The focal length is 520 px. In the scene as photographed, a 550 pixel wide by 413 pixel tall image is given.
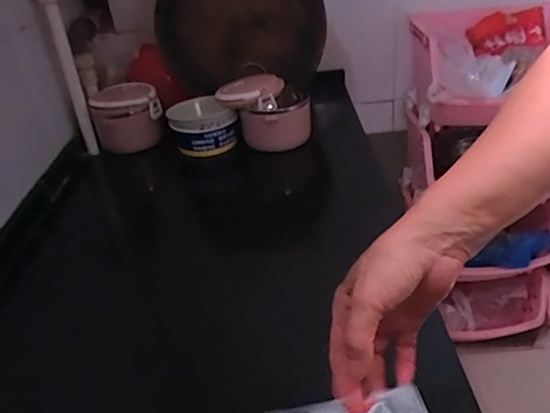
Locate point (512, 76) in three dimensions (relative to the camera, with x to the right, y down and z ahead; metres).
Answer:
(0.522, -0.285, 1.132)

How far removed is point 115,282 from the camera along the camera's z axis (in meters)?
1.026

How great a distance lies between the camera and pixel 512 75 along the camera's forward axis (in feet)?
3.713

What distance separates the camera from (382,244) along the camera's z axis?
37.9cm

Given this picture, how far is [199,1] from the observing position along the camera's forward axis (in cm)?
97.1

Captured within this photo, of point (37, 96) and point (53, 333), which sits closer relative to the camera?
point (53, 333)

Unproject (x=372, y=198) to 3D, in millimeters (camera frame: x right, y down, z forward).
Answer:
(275, -24, 1460)

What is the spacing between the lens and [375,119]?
4.521 feet

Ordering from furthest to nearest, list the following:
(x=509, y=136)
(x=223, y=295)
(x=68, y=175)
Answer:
(x=223, y=295) > (x=68, y=175) > (x=509, y=136)

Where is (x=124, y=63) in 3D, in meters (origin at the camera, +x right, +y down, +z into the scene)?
(-0.331, -0.315, 1.137)

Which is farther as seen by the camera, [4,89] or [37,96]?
[37,96]

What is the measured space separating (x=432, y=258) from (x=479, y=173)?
0.069 metres

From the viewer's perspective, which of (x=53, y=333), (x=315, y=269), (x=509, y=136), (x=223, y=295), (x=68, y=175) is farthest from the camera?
(x=315, y=269)

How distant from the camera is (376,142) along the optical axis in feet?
4.619

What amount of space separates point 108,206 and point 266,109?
0.370 meters

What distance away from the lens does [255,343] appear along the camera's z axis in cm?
142.6

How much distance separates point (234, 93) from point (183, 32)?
0.157 metres

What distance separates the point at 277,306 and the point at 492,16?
0.919 meters

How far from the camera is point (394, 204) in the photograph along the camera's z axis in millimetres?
1491

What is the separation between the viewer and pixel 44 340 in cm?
82.9

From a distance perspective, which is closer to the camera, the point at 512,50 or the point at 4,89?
the point at 4,89

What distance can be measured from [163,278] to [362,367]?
31.05 inches

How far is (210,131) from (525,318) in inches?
39.56
